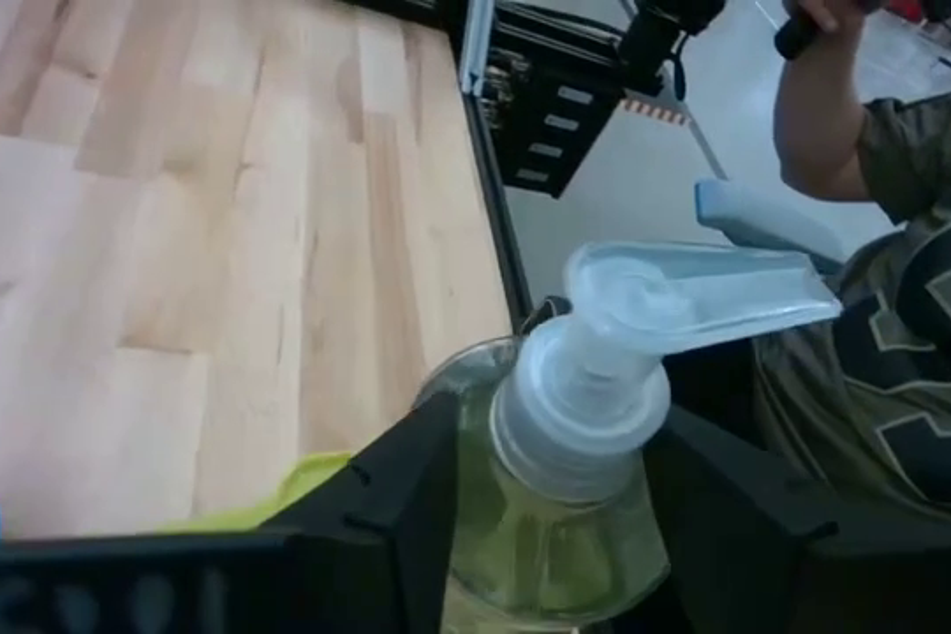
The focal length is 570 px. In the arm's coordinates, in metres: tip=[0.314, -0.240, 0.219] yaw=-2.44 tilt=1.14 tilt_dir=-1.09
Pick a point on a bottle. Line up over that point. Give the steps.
Bottle: at (559, 553)
Going straight down, the gripper lands at: (559, 421)
Gap right in the image ≈ 0.004 m
Gap up in the image ≈ -0.022 m
Image right, in the arm's axes = (cos(yaw), sin(yaw)) = (cos(-2.44), sin(-2.44)) = (-0.764, -0.645)
Image up, in the arm's axes = (-sin(yaw), cos(yaw)) = (0.645, -0.764)
Move = gap right × image right + gap up × image up = 0.004 × (-0.764, -0.645) + (-0.022) × (0.645, -0.764) = (-0.017, 0.014) m
New position = tip + move = (0.314, -0.240) + (-0.017, 0.014) = (0.297, -0.226) m
Distance to move = √((-0.017)² + 0.014²) = 0.022 m
Already lined up (within 0.02 m)? 0.022 ≥ 0.02, so no
